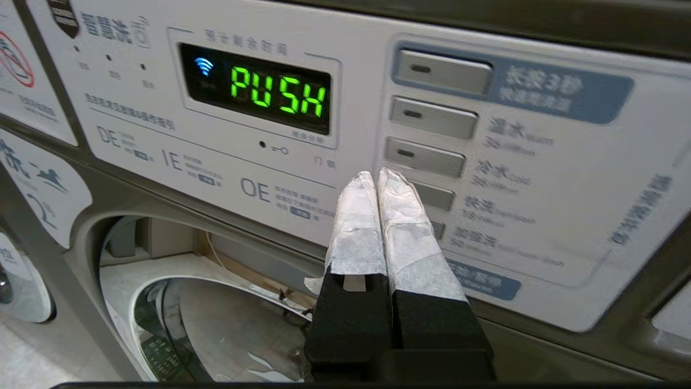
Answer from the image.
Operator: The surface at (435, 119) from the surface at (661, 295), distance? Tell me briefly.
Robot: Close to 4.0 in.
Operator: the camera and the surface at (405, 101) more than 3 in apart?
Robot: Yes.
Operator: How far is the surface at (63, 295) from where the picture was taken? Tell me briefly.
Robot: Close to 22.4 in.
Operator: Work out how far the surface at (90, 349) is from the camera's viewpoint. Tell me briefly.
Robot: 27.5 in, roughly.
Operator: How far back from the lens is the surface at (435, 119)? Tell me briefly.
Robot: I'd say 4.6 in.
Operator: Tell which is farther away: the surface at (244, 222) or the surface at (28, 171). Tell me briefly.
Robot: the surface at (28, 171)
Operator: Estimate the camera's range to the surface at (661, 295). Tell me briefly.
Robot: Its depth is about 4.8 in.
